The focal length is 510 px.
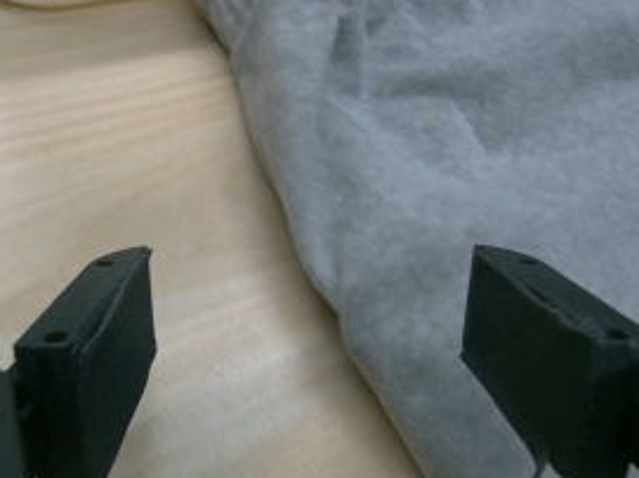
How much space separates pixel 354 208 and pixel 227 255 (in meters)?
0.040

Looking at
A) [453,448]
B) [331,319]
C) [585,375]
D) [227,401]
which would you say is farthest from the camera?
[331,319]

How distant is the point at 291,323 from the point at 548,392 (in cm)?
7.4

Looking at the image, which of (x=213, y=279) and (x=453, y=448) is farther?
(x=213, y=279)

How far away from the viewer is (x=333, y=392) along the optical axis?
130 mm

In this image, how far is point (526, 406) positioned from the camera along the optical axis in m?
0.081

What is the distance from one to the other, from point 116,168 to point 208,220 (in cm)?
3.3

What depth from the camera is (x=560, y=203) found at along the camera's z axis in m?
0.170

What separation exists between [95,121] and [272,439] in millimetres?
113

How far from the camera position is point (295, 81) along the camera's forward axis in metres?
0.152

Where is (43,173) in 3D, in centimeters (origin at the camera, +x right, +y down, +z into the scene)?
(-8.2, -2.0, 14.4)

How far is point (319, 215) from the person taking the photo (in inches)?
5.12

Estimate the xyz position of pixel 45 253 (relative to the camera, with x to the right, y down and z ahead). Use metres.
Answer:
(-0.073, 0.004, 0.130)

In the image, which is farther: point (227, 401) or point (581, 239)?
point (581, 239)

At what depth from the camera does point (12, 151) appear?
14.6cm

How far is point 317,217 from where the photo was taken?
12.9cm

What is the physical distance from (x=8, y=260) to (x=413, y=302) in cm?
10.3

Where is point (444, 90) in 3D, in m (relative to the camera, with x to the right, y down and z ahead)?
(0.041, -0.050, 0.176)

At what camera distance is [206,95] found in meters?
0.180

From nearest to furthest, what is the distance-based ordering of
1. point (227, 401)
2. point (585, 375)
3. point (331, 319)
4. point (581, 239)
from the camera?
point (585, 375) → point (227, 401) → point (331, 319) → point (581, 239)

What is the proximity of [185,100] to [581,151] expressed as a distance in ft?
0.453

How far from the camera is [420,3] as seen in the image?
18.1 centimetres
